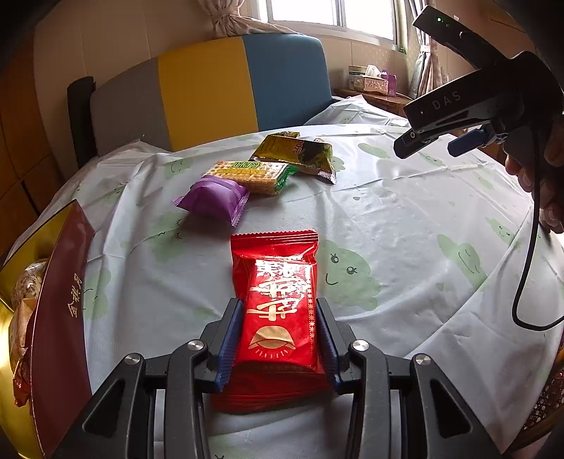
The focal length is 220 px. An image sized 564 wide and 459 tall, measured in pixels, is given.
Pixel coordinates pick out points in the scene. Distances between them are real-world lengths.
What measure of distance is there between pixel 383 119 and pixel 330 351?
0.776 metres

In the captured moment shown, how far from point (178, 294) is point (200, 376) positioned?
0.087 m

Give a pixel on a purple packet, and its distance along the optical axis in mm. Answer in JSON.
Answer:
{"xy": [215, 198], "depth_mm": 179}

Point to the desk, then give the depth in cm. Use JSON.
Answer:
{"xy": [405, 219], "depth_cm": 18.4}

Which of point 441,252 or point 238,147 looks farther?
point 238,147

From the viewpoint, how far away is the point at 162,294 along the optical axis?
0.137 meters

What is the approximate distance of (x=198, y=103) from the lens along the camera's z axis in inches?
28.12

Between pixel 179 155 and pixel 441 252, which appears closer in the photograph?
pixel 441 252

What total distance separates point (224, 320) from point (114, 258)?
16.1 centimetres

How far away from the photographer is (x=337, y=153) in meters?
0.301

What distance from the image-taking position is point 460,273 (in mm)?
130

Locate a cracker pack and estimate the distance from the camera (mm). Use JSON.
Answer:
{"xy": [250, 173], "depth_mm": 217}

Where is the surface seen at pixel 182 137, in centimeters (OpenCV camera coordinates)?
(-40.3, -46.2, 77.2)

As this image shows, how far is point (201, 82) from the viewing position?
2.190 feet

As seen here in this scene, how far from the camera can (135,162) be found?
391 millimetres

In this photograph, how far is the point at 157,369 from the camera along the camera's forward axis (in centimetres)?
6.3

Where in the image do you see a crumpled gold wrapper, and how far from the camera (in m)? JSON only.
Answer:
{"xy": [300, 152], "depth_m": 0.250}

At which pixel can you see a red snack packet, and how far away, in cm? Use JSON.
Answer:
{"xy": [279, 297], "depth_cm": 11.0}

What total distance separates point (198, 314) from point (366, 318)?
104 mm

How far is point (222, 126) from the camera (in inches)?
31.33

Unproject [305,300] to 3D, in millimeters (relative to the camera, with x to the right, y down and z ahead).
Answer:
(15, 27, 108)
